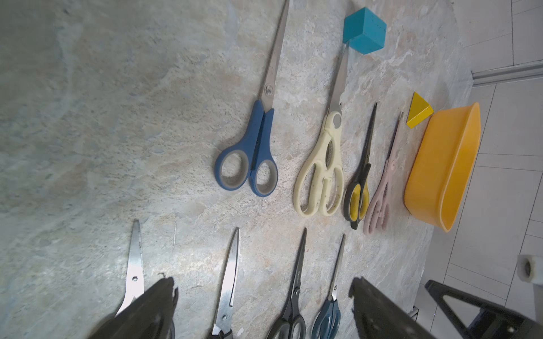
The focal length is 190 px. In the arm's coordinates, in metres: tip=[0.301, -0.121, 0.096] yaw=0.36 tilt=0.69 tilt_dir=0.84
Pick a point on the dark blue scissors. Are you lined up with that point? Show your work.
Dark blue scissors: pixel (251, 149)
Where the gripper would land if lowered straight down: (206, 226)
Error right in the image ≈ 0.040 m
Error up in the image ≈ 0.061 m
Image right, in the arm's axes = (cos(yaw), sin(yaw)) = (cos(0.36), sin(0.36)) = (0.936, 0.352)
Image up, in the arm's axes = (-sin(yaw), cos(yaw)) = (-0.352, 0.936)
Move = error right × image right + error up × image up = 0.040 × (0.936, 0.352) + 0.061 × (-0.352, 0.936) = (0.016, 0.071) m
Goal = tip + move = (0.301, -0.121) + (0.016, 0.071) = (0.317, -0.050) m
Distance to move = √(0.016² + 0.071²) = 0.073 m
Lined up (within 0.02 m)? 0.073 ≥ 0.02, so no
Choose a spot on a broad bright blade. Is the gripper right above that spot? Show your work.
Broad bright blade: pixel (340, 82)
Where the gripper would land if lowered straight down: (206, 226)
Error right in the image ≈ 0.162 m
Error up in the image ≈ 0.130 m
Image right, in the arm's axes = (cos(yaw), sin(yaw)) = (cos(0.36), sin(0.36)) = (0.936, 0.352)
Image up, in the arm's axes = (-sin(yaw), cos(yaw)) = (-0.352, 0.936)
Move = error right × image right + error up × image up = 0.162 × (0.936, 0.352) + 0.130 × (-0.352, 0.936) = (0.106, 0.179) m
Goal = tip + move = (0.301, -0.121) + (0.106, 0.179) = (0.407, 0.058) m
Distance to move = √(0.106² + 0.179²) = 0.208 m
Lined up (within 0.02 m)? 0.208 ≥ 0.02, so no
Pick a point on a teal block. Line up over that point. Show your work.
Teal block: pixel (364, 28)
Where the gripper would land if lowered straight down: (206, 226)
Error right in the image ≈ 0.172 m
Error up in the image ≈ 0.179 m
Image right, in the arm's axes = (cos(yaw), sin(yaw)) = (cos(0.36), sin(0.36)) = (0.936, 0.352)
Image up, in the arm's axes = (-sin(yaw), cos(yaw)) = (-0.352, 0.936)
Move = error right × image right + error up × image up = 0.172 × (0.936, 0.352) + 0.179 × (-0.352, 0.936) = (0.098, 0.228) m
Goal = tip + move = (0.301, -0.121) + (0.098, 0.228) = (0.399, 0.107) m
Distance to move = √(0.098² + 0.228²) = 0.248 m
Lined up before the move (within 0.02 m)? 0.248 ≥ 0.02, so no
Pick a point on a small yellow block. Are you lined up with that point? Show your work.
Small yellow block: pixel (421, 110)
Where the gripper would land if lowered straight down: (206, 226)
Error right in the image ≈ 0.393 m
Error up in the image ≈ 0.119 m
Image right, in the arm's axes = (cos(yaw), sin(yaw)) = (cos(0.36), sin(0.36)) = (0.936, 0.352)
Image up, in the arm's axes = (-sin(yaw), cos(yaw)) = (-0.352, 0.936)
Move = error right × image right + error up × image up = 0.393 × (0.936, 0.352) + 0.119 × (-0.352, 0.936) = (0.326, 0.250) m
Goal = tip + move = (0.301, -0.121) + (0.326, 0.250) = (0.627, 0.129) m
Distance to move = √(0.326² + 0.250²) = 0.411 m
Lined up (within 0.02 m)? 0.411 ≥ 0.02, so no
